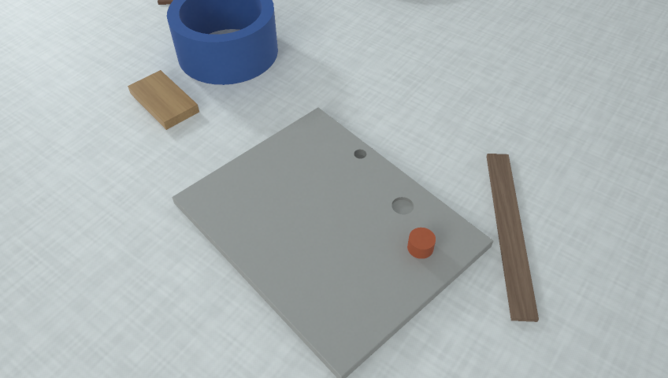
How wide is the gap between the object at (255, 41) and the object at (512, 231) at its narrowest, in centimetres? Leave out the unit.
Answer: 22
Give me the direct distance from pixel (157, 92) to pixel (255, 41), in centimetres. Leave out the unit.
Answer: 10
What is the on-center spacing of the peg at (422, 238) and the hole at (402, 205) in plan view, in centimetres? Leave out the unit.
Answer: 4
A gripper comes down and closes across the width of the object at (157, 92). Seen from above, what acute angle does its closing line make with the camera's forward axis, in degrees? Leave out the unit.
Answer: 49
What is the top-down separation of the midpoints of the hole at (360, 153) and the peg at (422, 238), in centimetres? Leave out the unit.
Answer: 10
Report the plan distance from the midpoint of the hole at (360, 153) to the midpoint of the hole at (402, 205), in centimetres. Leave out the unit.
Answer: 6
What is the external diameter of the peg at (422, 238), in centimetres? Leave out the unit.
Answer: 2
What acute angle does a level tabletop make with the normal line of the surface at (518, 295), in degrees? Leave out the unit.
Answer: 90
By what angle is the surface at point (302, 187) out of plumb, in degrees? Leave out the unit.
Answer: 90
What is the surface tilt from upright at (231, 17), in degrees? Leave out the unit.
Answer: 0
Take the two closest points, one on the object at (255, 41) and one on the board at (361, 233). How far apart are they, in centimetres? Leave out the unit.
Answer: 8
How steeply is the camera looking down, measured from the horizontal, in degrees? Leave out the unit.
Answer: 51
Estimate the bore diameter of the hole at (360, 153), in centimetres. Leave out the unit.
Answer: 1
